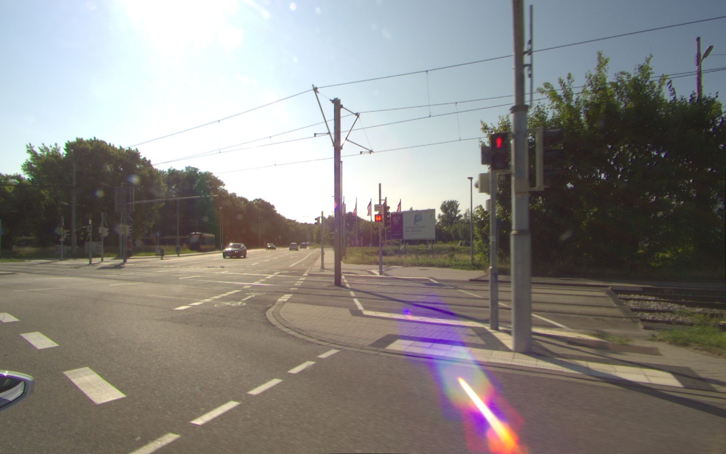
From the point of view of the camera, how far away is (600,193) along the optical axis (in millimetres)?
19481

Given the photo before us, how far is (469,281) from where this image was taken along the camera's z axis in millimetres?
15920

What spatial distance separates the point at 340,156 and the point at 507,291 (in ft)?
26.2

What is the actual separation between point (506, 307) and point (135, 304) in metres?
9.72

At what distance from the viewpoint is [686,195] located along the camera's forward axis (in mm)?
18248

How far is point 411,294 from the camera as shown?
12.2 m

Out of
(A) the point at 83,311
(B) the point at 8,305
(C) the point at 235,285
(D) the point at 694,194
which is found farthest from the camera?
(D) the point at 694,194

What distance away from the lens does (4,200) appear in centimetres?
5680

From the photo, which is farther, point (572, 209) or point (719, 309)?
point (572, 209)

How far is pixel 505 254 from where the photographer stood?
860 inches

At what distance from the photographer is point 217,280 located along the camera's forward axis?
57.2 feet

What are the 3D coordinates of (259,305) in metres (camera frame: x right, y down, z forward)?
(-2.70, 1.77, 9.61)

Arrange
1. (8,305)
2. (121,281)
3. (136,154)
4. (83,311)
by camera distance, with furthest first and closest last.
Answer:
(136,154), (121,281), (8,305), (83,311)

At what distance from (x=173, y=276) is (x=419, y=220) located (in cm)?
3841

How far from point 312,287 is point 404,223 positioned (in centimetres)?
4174

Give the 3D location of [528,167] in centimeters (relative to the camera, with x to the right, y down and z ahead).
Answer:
(240, -93, 542)

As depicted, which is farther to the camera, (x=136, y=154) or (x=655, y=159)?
(x=136, y=154)

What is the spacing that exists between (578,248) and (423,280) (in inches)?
438

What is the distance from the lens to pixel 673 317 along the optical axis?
28.1ft

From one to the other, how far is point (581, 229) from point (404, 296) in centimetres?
1358

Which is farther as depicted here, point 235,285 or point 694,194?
point 694,194

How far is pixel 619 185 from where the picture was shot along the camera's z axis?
19006mm

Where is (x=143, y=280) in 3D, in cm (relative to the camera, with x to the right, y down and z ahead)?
(-1034, 210, 1747)
